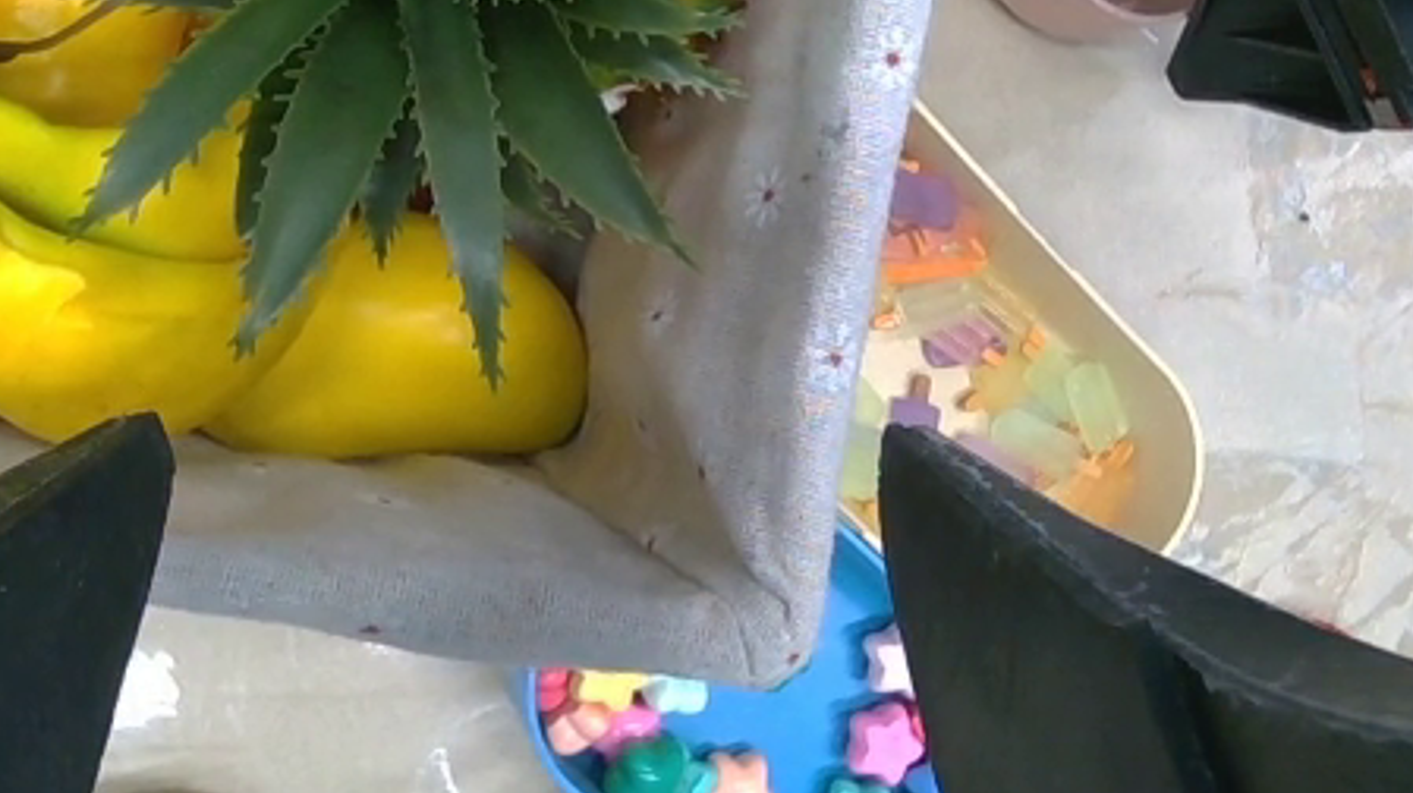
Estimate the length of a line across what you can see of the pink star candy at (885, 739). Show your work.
Actual size ≈ 2.4 cm
Edges: (885, 703), (885, 785)
Size in pixels = 785 - 703 = 82 px
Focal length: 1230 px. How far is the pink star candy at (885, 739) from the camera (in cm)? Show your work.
Depth = focal length · actual size / size in pixels = 1230 · 2.4 / 82 = 36.0 cm
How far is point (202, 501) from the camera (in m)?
0.185
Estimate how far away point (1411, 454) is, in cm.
44.1
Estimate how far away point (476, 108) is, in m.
0.155
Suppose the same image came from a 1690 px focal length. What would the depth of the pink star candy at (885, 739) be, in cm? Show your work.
Depth = focal length · actual size / size in pixels = 1690 · 2.4 / 82 = 49.5 cm
